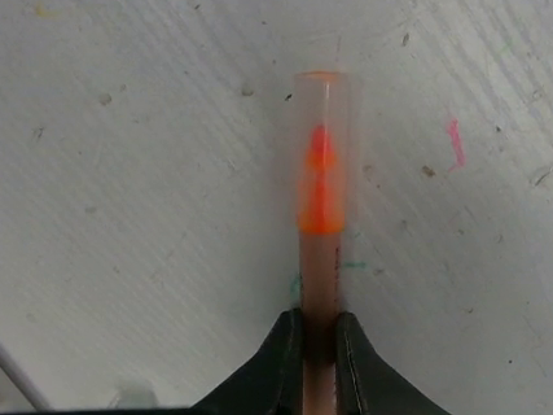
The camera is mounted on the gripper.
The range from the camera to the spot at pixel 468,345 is 14.7 centimetres.
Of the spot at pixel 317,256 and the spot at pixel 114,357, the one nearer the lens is the spot at pixel 317,256.
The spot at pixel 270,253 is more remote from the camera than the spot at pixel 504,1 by 3.2 centimetres.
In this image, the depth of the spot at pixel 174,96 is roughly 13.3 centimetres.
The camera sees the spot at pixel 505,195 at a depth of 12.9 centimetres.
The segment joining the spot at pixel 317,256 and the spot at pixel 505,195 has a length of 5.2 centimetres.
